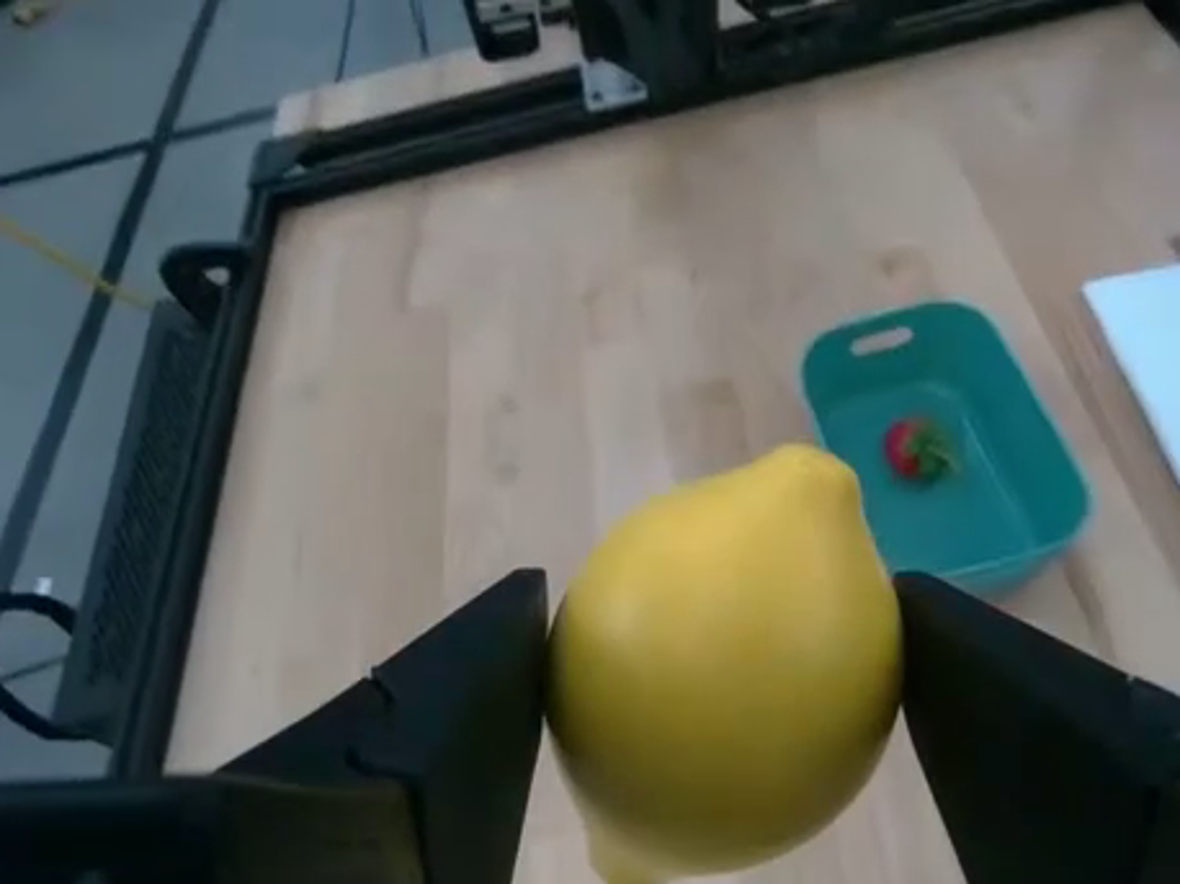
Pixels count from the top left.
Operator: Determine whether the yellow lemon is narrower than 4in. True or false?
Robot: true
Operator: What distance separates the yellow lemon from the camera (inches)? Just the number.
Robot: 3.3
